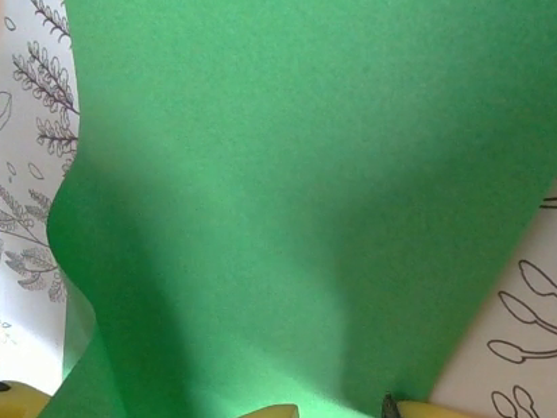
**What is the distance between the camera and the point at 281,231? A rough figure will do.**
~10 cm.

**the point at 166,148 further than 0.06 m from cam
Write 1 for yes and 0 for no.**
1

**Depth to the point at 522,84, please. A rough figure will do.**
~6 cm.

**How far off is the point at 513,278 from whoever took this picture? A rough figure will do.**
~7 cm.

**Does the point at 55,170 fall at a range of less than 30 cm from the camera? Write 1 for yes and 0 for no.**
1

